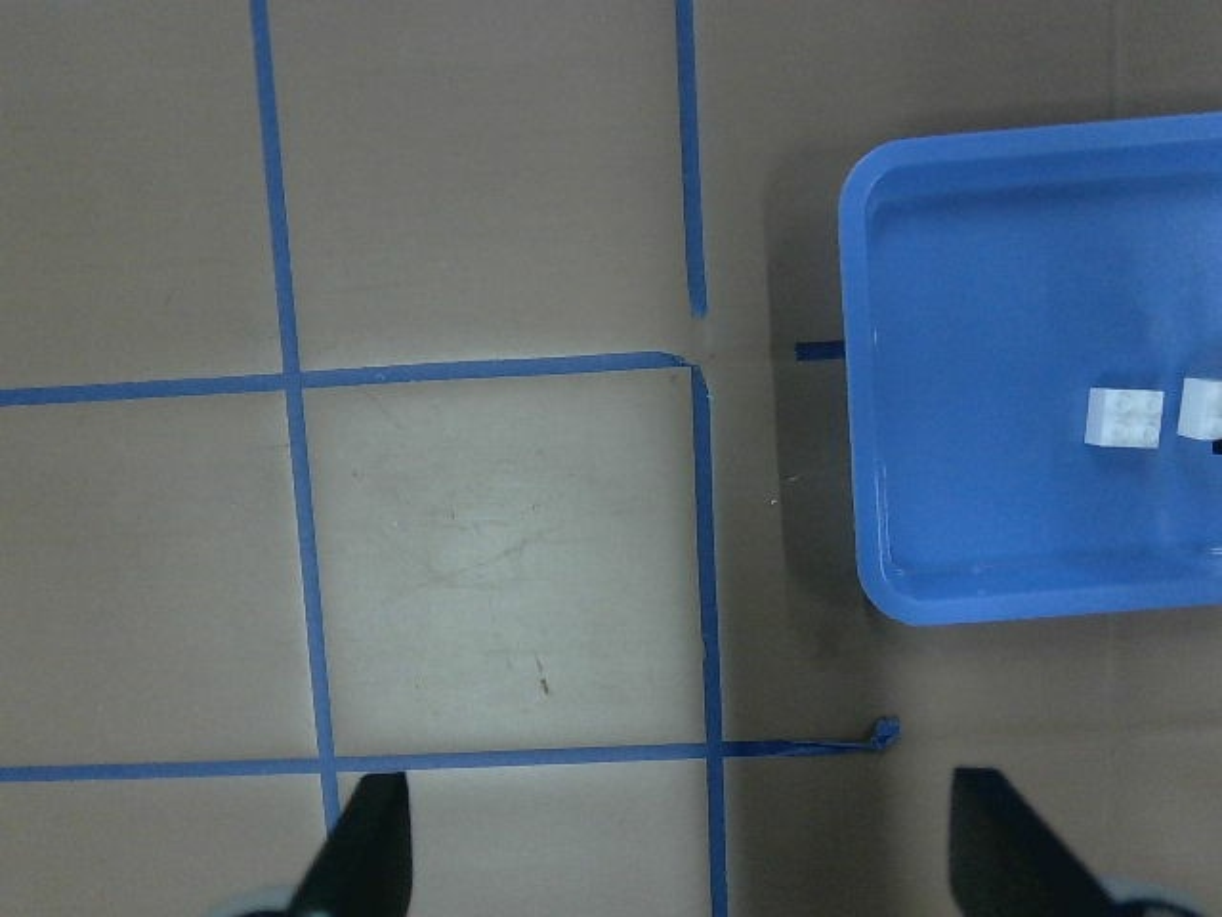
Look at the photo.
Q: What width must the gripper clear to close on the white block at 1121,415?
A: ~3.7 cm
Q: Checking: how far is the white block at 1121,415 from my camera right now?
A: ~49.4 cm
